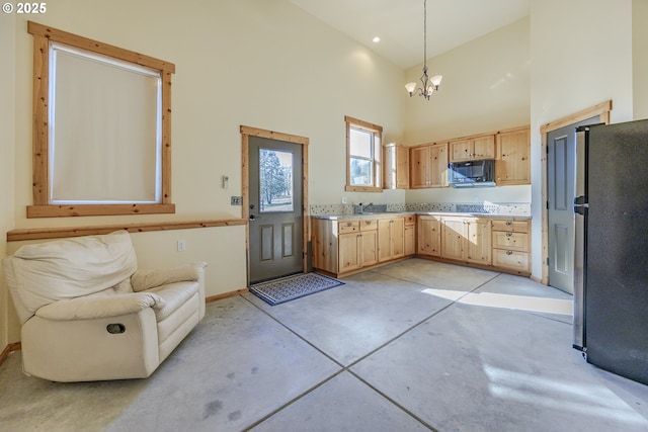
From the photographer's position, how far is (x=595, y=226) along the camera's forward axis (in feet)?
6.30

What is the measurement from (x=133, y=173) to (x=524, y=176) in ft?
18.3

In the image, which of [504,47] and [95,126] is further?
[504,47]

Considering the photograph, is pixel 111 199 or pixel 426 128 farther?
pixel 426 128

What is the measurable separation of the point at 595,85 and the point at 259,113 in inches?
154

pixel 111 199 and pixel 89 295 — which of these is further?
pixel 111 199

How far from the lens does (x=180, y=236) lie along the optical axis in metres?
3.06

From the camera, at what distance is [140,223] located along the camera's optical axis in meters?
2.83

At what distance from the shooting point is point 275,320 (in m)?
2.70

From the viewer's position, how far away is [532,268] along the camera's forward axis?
393 centimetres

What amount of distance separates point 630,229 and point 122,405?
3398 millimetres

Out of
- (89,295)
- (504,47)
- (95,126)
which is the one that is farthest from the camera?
(504,47)

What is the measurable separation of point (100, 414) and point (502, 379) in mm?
2468

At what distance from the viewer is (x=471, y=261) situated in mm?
4613

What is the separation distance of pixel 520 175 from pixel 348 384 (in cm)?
447

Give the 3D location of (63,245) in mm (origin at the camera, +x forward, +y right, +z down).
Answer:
(1986, -1934, 218)

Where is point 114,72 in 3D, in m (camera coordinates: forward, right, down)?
(2.78, -2.17, -1.49)

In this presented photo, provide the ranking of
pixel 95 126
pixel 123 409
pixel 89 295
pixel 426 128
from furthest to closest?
1. pixel 426 128
2. pixel 95 126
3. pixel 89 295
4. pixel 123 409

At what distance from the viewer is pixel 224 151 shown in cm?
346

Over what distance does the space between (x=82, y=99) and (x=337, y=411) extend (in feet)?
11.4

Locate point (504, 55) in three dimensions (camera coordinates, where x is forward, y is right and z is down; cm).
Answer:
(481, 325, -289)

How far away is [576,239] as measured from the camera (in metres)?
2.06

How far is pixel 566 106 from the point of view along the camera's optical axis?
128 inches
